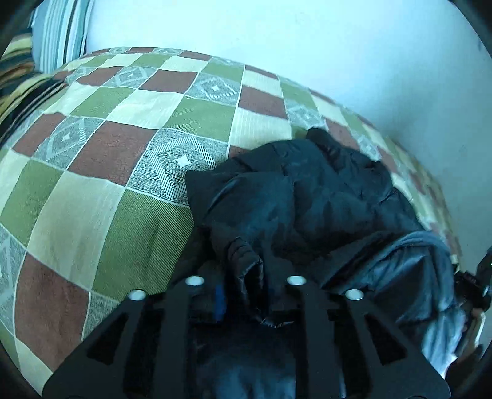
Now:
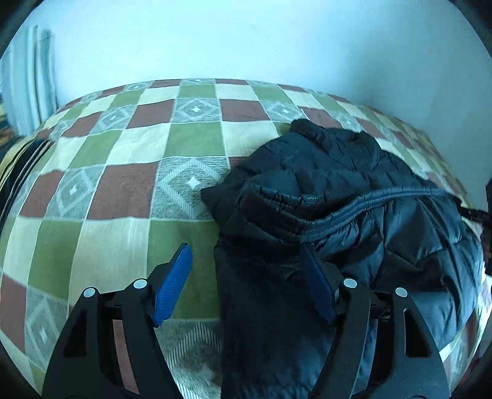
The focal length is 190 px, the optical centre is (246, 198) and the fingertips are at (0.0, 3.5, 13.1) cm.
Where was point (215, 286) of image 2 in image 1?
[168, 280]
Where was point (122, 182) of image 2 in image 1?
[114, 141]
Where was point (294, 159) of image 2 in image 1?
[299, 167]
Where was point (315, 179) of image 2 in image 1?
[315, 197]
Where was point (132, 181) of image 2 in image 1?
[124, 143]
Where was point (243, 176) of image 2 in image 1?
[236, 170]
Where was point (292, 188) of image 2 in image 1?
[286, 199]
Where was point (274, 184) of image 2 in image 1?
[266, 189]
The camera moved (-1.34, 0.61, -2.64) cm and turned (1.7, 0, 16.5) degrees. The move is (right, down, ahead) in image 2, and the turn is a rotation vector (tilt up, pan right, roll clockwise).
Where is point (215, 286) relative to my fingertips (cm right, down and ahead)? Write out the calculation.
Match in image 1: (168, 280)
Lens distortion: too large to triangulate
Depth ~ 16.1 cm
Right of the camera ~ -2.9 cm
Down from the camera ~ 8.2 cm
From the fingertips = (right, down, depth) - fingertips = (-2.9, 8.2, 16.1) - (0.0, 3.5, 13.1) = (-2.9, 4.7, 3.0) cm
Between the fingers? no
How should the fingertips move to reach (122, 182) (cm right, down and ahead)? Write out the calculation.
Match in image 1: (114, 141)
Lens distortion: too large to triangulate
Depth ~ 21.9 cm
Right of the camera ~ -16.9 cm
Down from the camera ~ -2.2 cm
From the fingertips = (right, down, depth) - fingertips = (-16.9, -2.2, 21.9) - (0.0, 3.5, 13.1) = (-16.9, -5.7, 8.8) cm
Between the fingers? no
